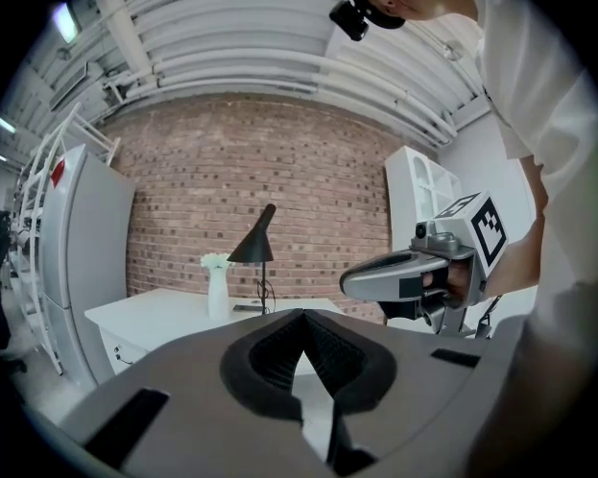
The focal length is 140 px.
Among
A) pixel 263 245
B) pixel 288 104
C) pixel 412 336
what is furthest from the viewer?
pixel 288 104

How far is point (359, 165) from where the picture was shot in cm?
118.0

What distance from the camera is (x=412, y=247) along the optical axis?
0.561 ft

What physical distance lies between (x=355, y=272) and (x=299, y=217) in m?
0.90

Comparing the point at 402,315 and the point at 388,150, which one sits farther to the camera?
the point at 388,150

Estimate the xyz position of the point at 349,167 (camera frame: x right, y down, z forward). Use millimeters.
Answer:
(446, -630, 1154)

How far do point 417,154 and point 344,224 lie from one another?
0.94m

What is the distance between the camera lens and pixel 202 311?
613mm

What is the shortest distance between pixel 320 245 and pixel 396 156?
103.6cm

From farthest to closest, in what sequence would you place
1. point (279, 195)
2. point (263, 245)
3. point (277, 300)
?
point (279, 195) > point (277, 300) > point (263, 245)

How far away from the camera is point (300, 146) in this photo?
1077 mm

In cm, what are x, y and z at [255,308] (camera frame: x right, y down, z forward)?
(-24.0, 38.6, 74.0)

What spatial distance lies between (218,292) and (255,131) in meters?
1.21

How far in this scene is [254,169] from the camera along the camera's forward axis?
3.226 ft

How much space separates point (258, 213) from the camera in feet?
3.17

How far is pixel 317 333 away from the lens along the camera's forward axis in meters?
0.08

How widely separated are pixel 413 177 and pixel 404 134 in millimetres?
1193

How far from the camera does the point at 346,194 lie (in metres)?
1.12

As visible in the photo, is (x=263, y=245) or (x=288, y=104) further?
(x=288, y=104)

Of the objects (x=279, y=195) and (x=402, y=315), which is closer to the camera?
(x=402, y=315)

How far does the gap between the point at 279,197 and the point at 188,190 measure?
67.9 cm

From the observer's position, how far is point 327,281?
1.03m

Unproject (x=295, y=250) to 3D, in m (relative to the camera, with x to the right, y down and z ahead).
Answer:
(-0.027, 0.084, 0.998)
